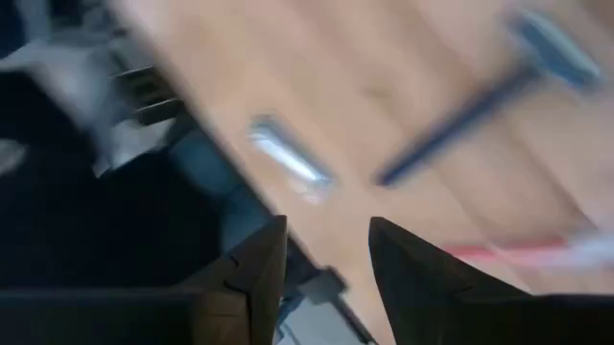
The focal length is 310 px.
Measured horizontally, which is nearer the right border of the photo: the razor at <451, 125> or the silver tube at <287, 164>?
The razor.
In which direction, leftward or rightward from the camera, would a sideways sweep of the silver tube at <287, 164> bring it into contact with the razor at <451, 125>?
Rightward.
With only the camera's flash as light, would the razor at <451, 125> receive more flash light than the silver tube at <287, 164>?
Yes.
